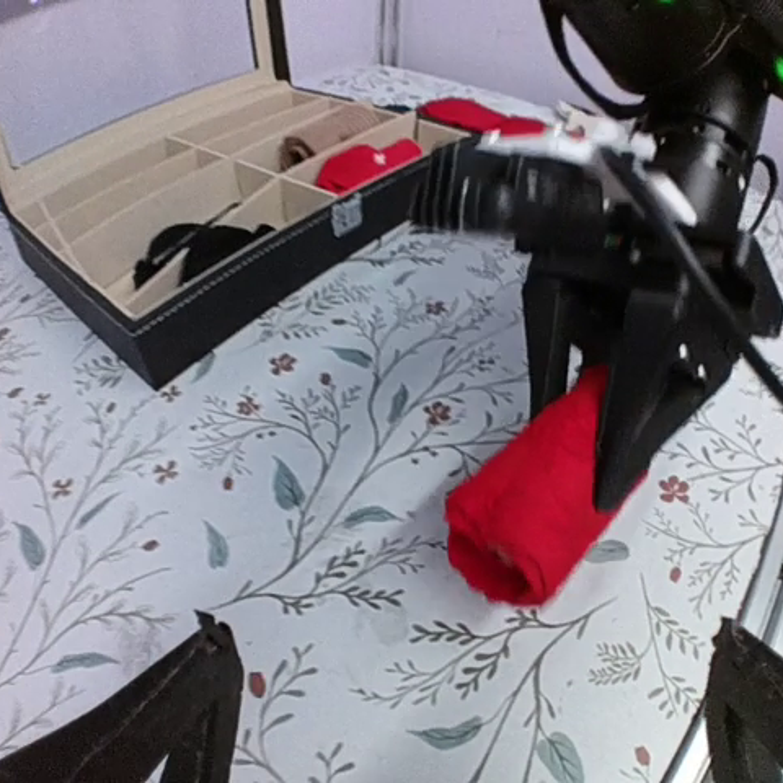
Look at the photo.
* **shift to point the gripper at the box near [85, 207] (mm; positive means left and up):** +298, +62
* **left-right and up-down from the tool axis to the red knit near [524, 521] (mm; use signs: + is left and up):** -17, -24
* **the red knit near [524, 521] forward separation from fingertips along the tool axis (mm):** 72
